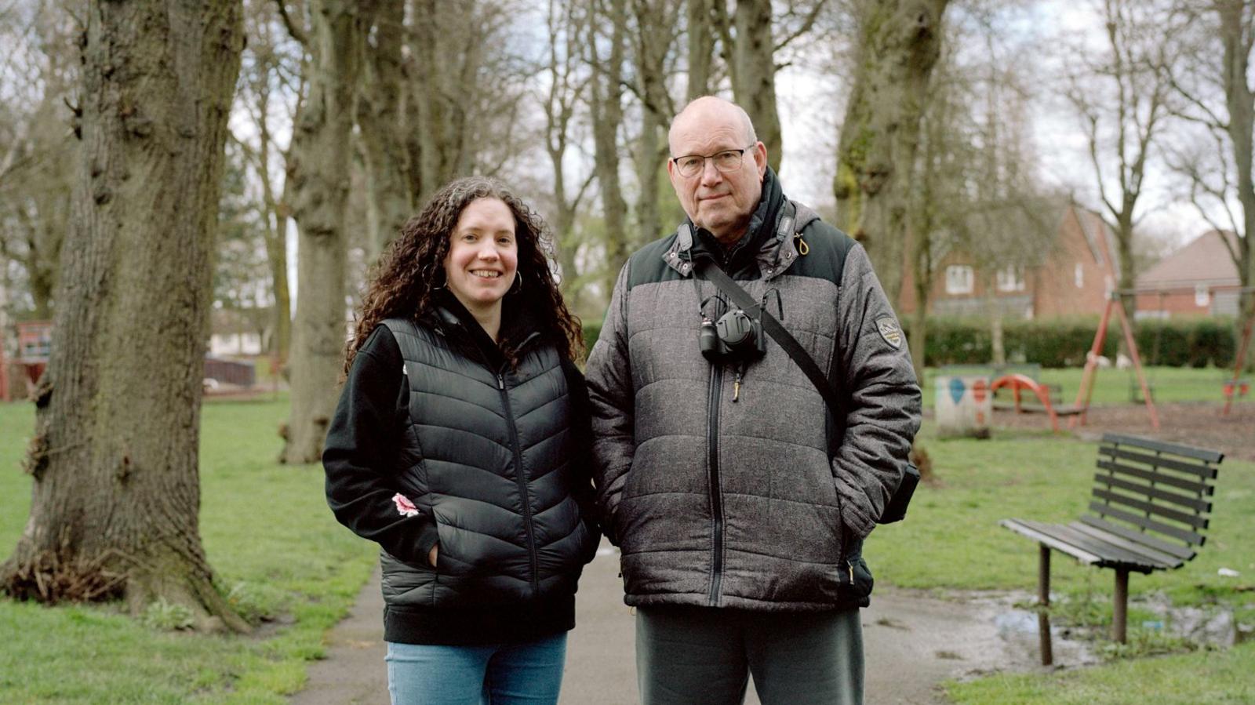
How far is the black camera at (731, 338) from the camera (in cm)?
291.0
